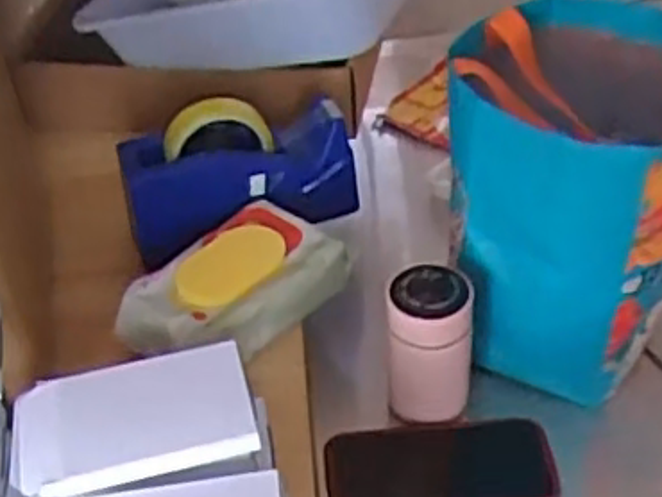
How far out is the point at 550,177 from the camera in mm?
698

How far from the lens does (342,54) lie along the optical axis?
1.03 metres

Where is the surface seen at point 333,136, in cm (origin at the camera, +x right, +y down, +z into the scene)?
(0.2, -10.2, 92.6)

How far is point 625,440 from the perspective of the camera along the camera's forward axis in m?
0.80

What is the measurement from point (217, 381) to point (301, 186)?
0.29 metres

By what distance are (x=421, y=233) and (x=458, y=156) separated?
0.24 metres

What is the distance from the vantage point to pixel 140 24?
0.99 meters

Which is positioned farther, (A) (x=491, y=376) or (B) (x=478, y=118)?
(A) (x=491, y=376)

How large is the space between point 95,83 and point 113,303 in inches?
11.77

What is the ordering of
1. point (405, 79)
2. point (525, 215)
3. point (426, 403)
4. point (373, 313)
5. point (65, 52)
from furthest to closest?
point (405, 79) > point (65, 52) > point (373, 313) > point (426, 403) > point (525, 215)

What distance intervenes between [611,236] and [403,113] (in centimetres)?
53.8

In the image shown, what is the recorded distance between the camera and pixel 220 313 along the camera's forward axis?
77.1 cm

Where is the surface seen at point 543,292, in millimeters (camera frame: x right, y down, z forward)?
(155, 32, 740)

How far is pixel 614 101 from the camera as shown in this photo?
2.774ft

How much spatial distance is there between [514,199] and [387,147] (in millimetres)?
438

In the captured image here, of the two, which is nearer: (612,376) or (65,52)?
(612,376)

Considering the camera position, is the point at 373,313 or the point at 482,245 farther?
the point at 373,313

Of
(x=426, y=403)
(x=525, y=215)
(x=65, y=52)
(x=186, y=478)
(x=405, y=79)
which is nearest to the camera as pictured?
(x=186, y=478)

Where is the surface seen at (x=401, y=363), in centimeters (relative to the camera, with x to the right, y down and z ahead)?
(5.5, 9.0, 78.2)

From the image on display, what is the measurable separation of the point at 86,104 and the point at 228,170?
295 millimetres

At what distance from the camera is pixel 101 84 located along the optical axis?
3.556ft

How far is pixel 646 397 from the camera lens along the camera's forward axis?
2.713ft

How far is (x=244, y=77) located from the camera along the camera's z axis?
1.04 m
